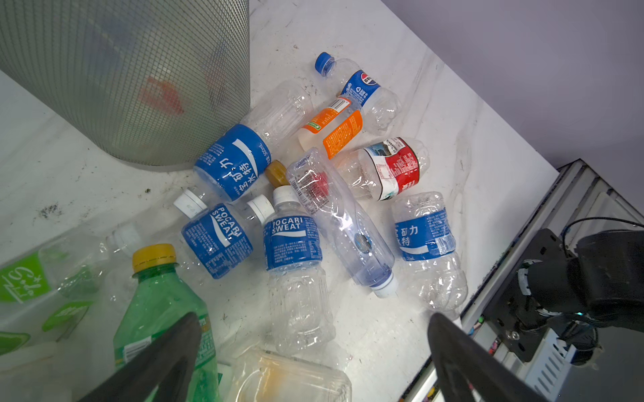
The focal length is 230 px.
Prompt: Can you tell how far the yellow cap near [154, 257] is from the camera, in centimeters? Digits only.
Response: 18.1

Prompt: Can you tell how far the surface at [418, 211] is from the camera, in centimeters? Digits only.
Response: 27.3

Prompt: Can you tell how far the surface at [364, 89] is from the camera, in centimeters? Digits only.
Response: 34.3

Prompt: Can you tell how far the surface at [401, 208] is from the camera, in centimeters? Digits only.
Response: 28.8

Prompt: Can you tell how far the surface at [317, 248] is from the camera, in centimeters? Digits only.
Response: 24.5

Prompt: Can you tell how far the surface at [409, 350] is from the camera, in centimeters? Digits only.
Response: 27.4

